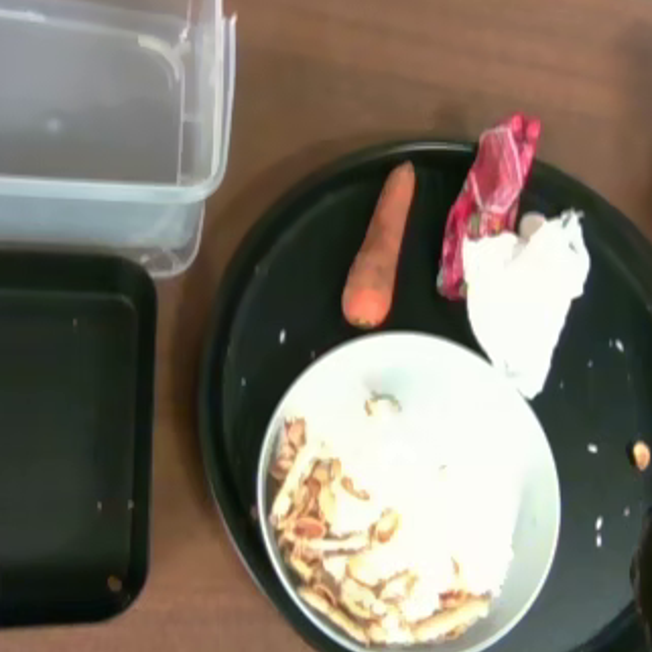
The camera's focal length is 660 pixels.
which way to nudge the arm for the white napkin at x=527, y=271, left or right
right
Estimate the camera's range to the white napkin. (in m) No need to be exact.
0.45
Estimate how far from the lens the red foil wrapper is. (in m) No need to be exact.
0.45
